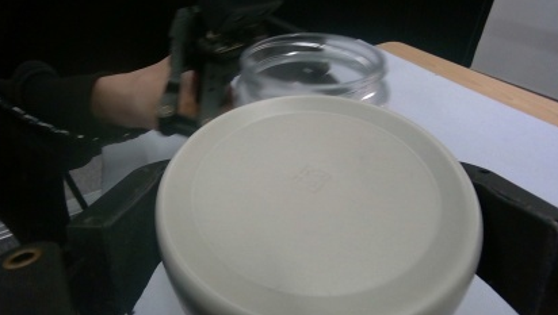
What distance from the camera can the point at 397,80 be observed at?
0.47m

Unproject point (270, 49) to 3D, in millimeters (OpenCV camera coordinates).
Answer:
(-6, -74, 200)

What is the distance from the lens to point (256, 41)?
0.19 m

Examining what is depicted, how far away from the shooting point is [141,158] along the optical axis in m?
0.36

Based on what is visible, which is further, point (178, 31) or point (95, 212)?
point (178, 31)

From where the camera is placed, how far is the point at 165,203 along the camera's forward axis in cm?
7.0

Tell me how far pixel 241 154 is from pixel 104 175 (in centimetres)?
32.0

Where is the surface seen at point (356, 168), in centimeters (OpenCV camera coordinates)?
(2.1, 0.3, 7.9)

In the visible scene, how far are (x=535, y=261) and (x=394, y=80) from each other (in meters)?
0.45

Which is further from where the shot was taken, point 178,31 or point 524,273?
point 178,31

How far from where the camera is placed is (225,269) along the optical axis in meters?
0.06

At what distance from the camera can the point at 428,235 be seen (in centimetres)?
6.5

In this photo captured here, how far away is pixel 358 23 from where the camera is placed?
1036 millimetres

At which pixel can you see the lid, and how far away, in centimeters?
(318,203), 7.1 centimeters

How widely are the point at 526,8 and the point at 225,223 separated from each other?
6.523 feet

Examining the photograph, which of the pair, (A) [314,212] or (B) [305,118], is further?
(B) [305,118]

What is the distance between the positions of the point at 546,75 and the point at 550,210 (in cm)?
197.5

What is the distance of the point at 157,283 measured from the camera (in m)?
0.23

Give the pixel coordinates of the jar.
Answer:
(312, 65)
